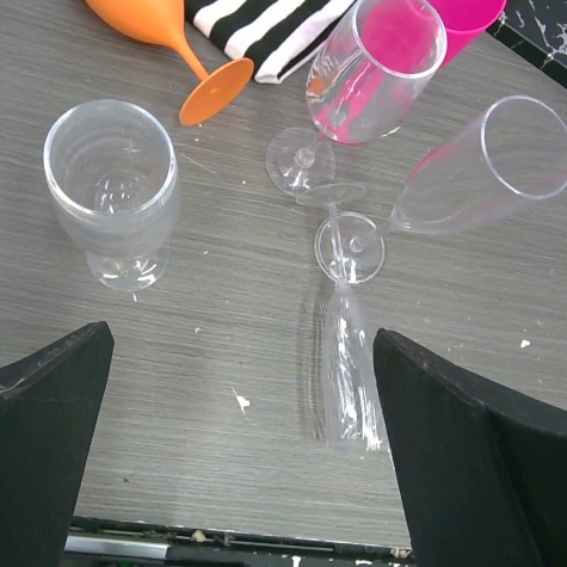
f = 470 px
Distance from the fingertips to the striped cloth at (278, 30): 37.7 cm.
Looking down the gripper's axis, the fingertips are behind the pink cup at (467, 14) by 26.0 cm.
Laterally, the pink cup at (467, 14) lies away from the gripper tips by 15.0 cm right.
